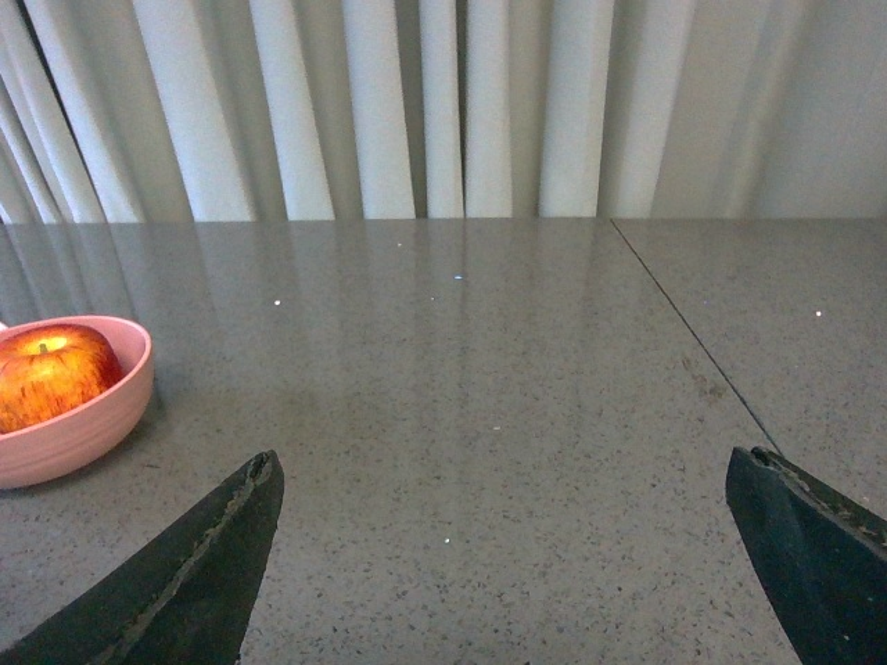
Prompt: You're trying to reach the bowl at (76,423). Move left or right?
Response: left

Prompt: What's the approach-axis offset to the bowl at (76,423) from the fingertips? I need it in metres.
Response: approx. 0.156 metres

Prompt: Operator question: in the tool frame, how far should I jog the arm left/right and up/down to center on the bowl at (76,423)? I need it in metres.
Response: left: 0.206 metres, down: 0.117 metres

